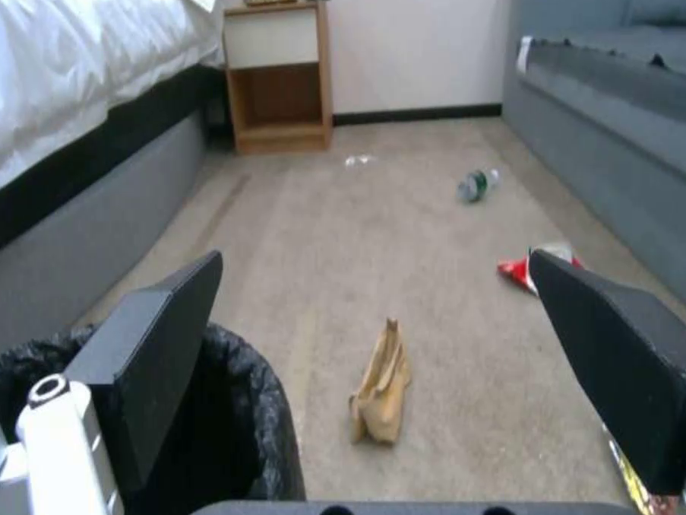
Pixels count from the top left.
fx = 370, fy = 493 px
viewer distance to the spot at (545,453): 515 mm
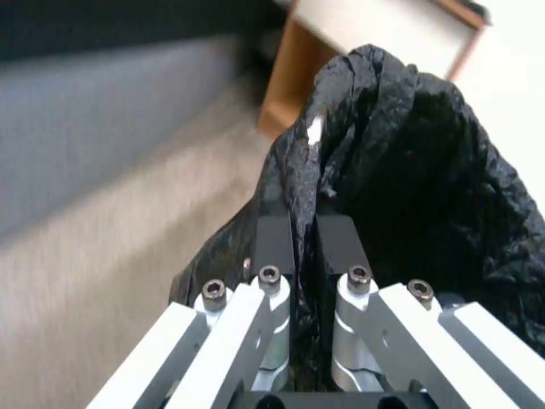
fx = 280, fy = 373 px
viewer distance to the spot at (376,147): 172 mm
